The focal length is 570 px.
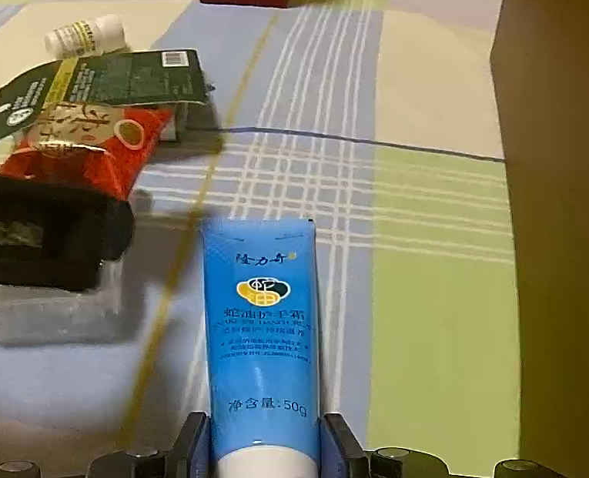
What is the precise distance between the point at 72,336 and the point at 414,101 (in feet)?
0.74

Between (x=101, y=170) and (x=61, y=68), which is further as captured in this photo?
(x=61, y=68)

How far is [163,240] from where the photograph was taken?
23.1cm

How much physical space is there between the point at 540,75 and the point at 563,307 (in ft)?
0.37

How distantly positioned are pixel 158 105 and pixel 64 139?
0.07m

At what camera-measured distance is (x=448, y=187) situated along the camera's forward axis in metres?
0.27

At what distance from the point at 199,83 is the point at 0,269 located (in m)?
0.18

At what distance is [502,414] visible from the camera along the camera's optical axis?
0.18 m

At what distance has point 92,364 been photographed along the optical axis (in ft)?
0.61

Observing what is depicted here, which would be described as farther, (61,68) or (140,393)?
(61,68)

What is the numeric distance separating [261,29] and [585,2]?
25.3 centimetres

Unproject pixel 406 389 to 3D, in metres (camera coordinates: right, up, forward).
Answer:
(0.038, -0.050, 0.185)

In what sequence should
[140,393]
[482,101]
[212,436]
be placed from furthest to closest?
[482,101], [140,393], [212,436]

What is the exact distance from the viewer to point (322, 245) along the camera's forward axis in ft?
0.76

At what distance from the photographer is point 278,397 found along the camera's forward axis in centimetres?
13.4

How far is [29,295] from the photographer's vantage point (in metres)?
0.18

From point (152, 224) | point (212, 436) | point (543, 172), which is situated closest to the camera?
point (212, 436)

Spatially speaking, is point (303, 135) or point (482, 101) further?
point (482, 101)

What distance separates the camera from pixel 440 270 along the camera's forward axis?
0.740 ft

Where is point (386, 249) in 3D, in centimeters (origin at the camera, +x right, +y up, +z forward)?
(3.7, -0.4, 23.3)

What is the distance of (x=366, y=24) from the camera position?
1.278ft

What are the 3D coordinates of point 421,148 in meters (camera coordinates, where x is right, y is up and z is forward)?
(0.064, 0.046, 0.285)

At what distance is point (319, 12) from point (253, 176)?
0.653ft
